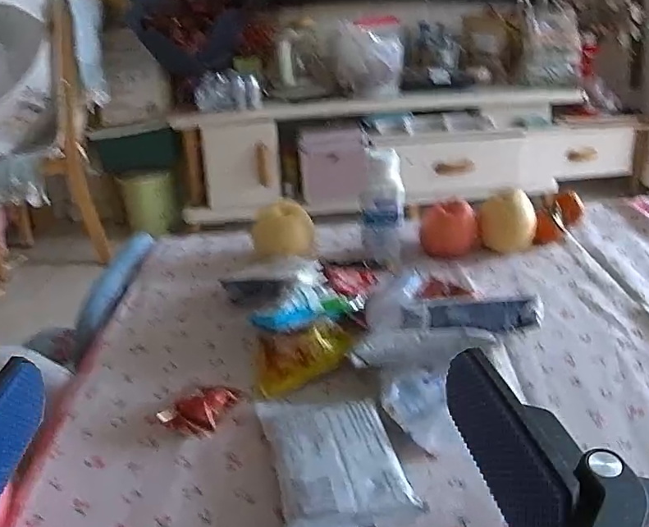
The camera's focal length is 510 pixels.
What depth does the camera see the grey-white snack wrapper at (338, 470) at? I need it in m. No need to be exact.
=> It's about 0.33 m away.
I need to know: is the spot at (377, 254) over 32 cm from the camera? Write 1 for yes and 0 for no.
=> 1
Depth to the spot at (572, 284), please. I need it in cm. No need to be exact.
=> Its depth is about 55 cm.
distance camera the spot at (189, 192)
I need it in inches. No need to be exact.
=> Its depth is about 67 in.
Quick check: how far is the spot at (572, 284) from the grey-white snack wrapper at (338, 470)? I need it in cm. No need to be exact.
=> It comes to 38 cm.
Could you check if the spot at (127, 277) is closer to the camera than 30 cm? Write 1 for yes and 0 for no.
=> 0
